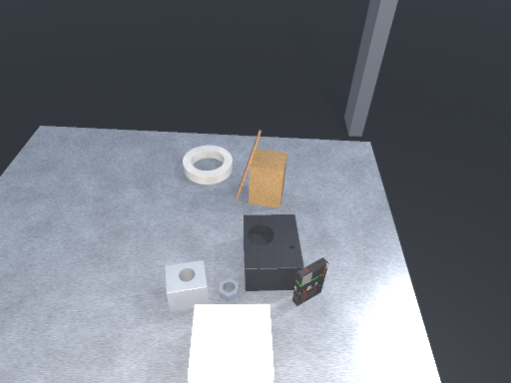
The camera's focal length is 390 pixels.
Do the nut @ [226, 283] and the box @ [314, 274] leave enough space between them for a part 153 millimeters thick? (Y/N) N
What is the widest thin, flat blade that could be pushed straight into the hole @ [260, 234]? 47 millimeters
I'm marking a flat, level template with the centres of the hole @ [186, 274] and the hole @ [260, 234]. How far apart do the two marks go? 144 millimeters
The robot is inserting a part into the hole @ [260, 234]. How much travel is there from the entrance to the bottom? 17 millimeters
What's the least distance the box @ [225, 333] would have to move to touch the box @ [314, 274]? 64 millimeters
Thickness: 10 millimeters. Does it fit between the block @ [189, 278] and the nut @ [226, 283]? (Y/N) Y
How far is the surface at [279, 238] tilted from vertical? 89 deg
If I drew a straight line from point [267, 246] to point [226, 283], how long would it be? 96 millimeters
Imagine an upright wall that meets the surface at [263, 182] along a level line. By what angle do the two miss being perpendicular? 90 deg
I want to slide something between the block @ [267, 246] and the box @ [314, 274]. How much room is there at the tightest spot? 10 millimeters
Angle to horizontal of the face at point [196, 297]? 90 deg
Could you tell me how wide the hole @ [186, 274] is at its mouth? 26 millimeters
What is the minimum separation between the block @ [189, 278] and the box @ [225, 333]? 37 millimeters
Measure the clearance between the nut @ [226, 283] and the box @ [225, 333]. 47 millimeters
